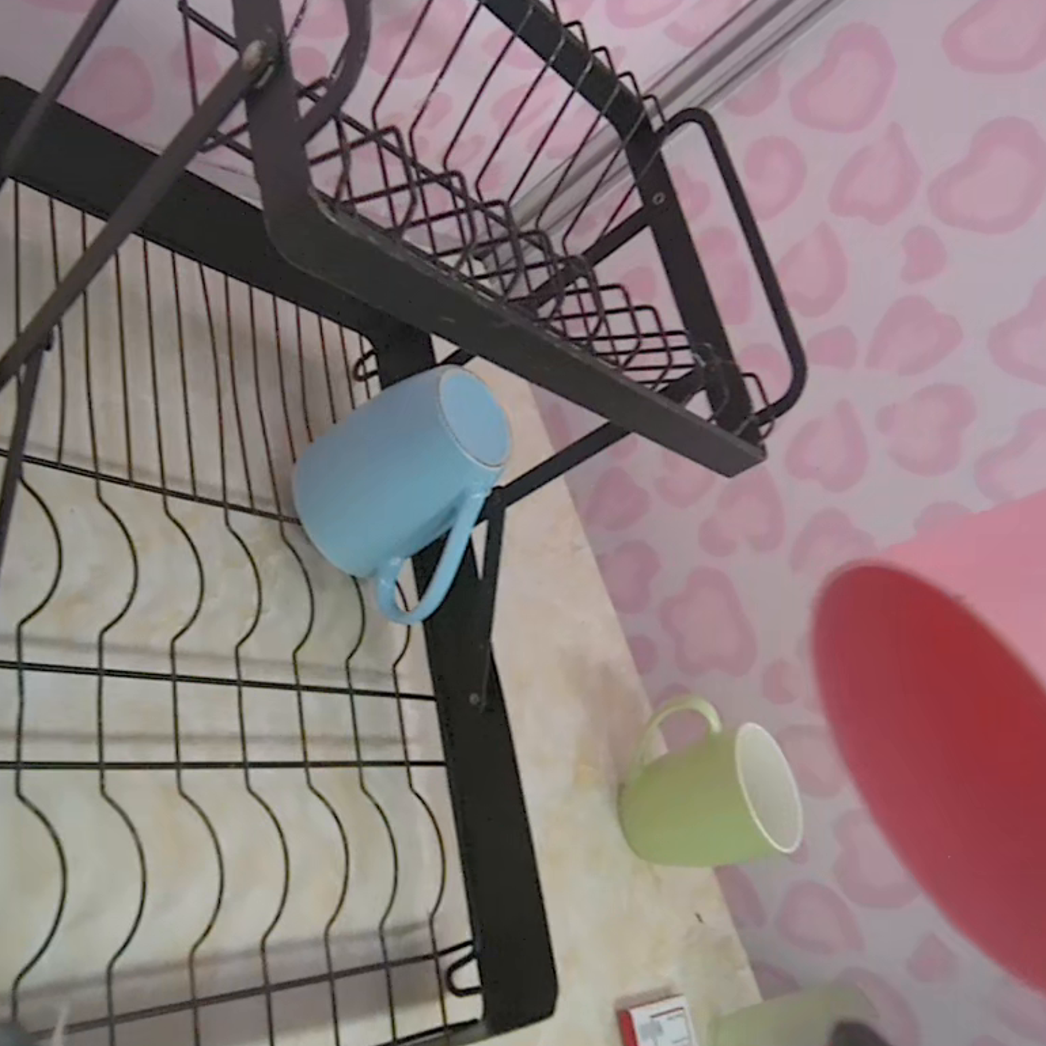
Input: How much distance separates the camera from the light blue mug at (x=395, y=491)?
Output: Roughly 46.9 cm from the viewpoint.
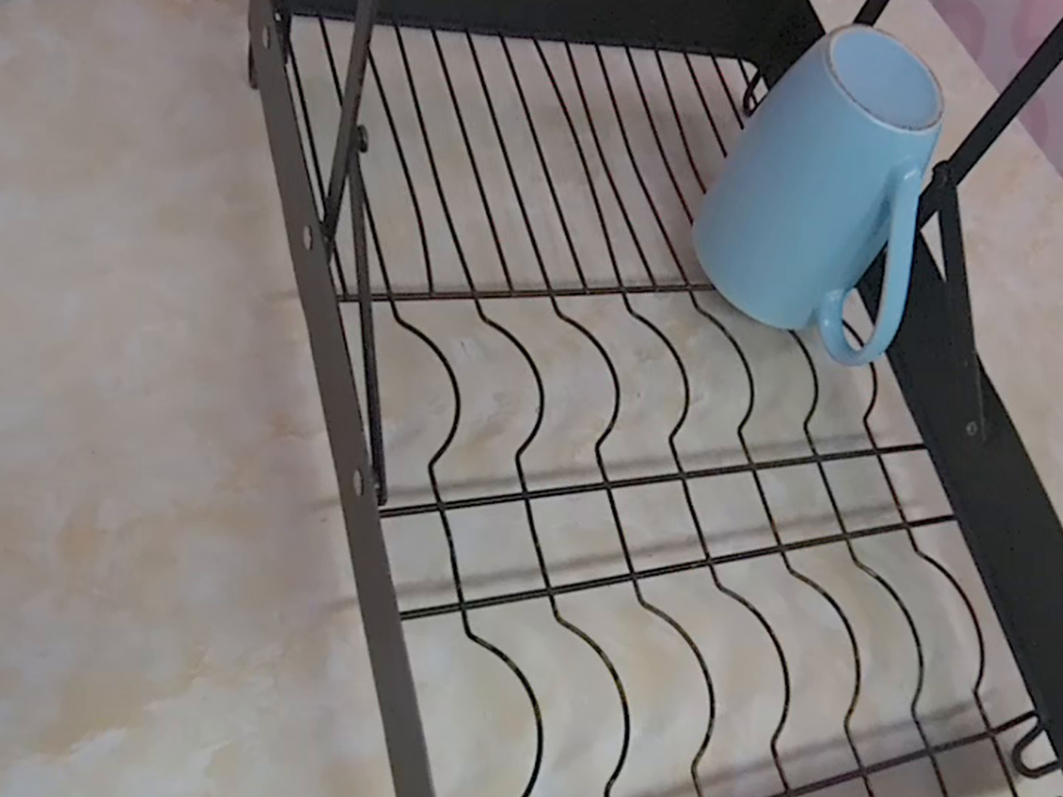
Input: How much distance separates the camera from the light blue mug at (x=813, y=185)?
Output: Roughly 41.7 cm from the viewpoint.
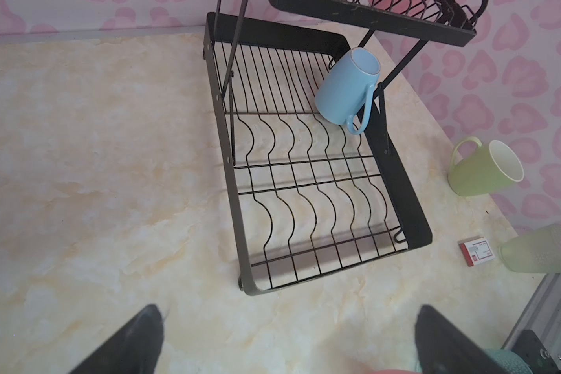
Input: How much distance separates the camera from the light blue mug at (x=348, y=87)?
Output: Roughly 42.5 cm from the viewpoint.
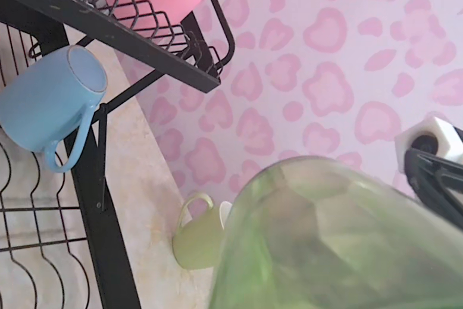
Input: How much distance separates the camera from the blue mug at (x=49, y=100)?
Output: Roughly 41.2 cm from the viewpoint.
